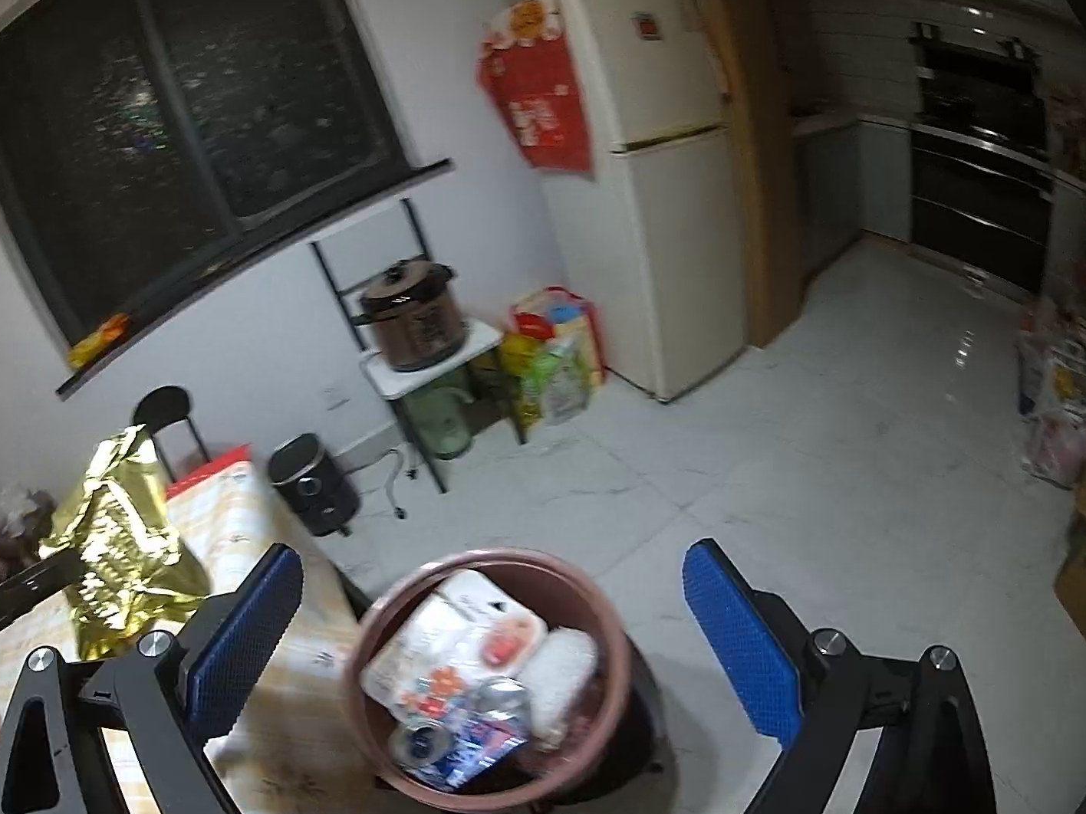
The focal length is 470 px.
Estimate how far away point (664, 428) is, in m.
1.464
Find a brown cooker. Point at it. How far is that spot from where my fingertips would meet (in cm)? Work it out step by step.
Where the fingertips would meet: at (493, 539), depth ~ 12.9 cm
Brown cooker: at (408, 306), depth ~ 121.4 cm
Ahead = object depth - fingertip depth = 121.4 - 12.9 = 108.5 cm
Right of the fingertips ~ -21.6 cm
Down from the fingertips ~ -30.8 cm
Straight-line distance = sqrt(ahead**2 + right**2 + down**2) = sqrt(108.5**2 + (-21.6)**2 + (-30.8)**2) = 114.8 cm
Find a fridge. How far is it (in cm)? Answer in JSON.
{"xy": [651, 226], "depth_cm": 117.7}
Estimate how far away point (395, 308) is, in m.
1.220
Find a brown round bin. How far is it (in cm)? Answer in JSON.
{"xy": [549, 586], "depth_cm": 42.5}
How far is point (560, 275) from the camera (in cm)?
184.4
